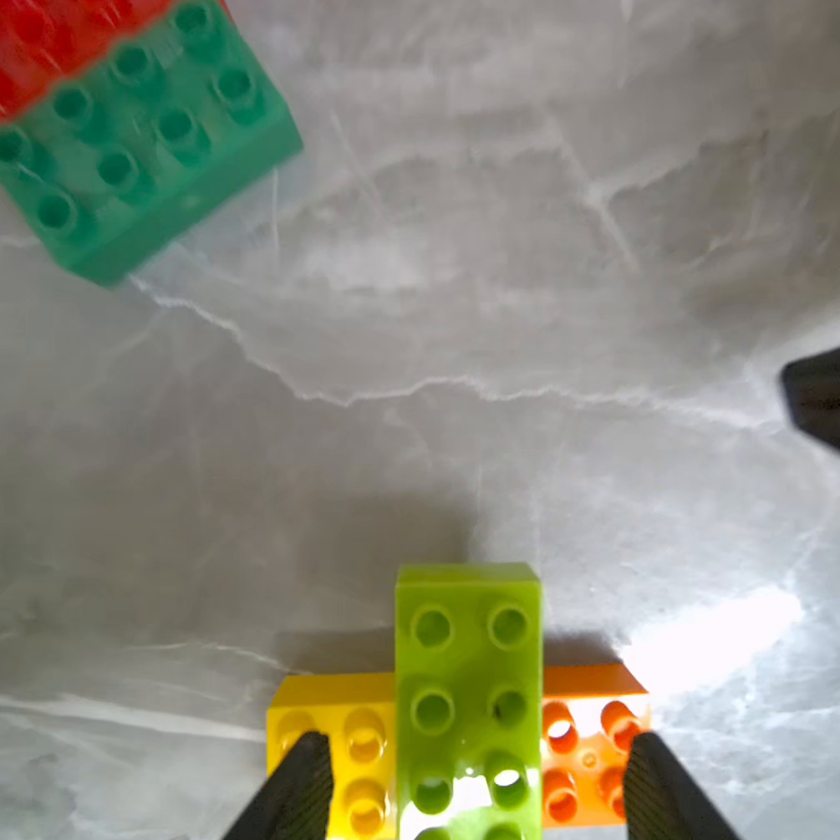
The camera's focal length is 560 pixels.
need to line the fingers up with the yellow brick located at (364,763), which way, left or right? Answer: left
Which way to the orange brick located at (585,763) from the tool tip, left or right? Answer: right
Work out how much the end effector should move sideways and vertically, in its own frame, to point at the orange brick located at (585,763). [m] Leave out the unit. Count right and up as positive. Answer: (0.027, -0.043)
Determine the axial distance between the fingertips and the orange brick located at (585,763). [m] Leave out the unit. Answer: 0.031
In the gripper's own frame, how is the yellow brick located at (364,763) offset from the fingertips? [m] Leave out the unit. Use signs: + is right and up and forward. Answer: (-0.027, -0.035, 0.026)
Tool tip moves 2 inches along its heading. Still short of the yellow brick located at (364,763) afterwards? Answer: Nope.
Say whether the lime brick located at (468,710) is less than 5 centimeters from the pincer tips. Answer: Yep.
